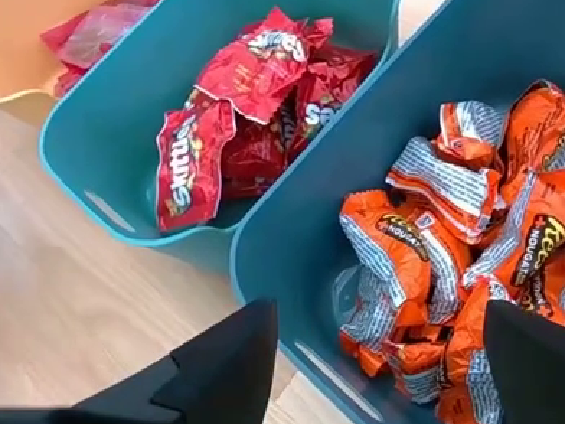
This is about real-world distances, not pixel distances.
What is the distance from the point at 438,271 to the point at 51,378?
0.252 m

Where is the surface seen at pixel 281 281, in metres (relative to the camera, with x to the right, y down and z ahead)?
(0.000, 0.033, 0.220)

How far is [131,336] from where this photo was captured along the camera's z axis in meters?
0.300

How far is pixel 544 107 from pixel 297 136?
129 mm

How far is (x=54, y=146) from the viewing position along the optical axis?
28.9cm

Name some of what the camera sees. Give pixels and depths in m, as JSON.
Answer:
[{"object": "red packet", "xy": [180, 165], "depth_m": 0.279}]

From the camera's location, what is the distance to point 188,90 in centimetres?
34.1

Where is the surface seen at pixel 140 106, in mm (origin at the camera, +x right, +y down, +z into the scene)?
(-92, -70, 326)

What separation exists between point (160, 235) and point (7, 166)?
218 millimetres

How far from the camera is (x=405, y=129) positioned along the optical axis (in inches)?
9.45

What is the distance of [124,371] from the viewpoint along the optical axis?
0.291 m

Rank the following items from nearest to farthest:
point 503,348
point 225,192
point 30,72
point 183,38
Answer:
point 503,348
point 225,192
point 183,38
point 30,72

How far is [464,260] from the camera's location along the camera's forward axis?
8.07 inches

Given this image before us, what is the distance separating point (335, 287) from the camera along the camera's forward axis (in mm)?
251

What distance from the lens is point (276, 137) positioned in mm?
281

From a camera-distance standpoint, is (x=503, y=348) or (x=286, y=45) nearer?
(x=503, y=348)

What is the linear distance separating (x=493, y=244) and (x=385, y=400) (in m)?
0.086

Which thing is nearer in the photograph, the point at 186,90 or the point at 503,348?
the point at 503,348
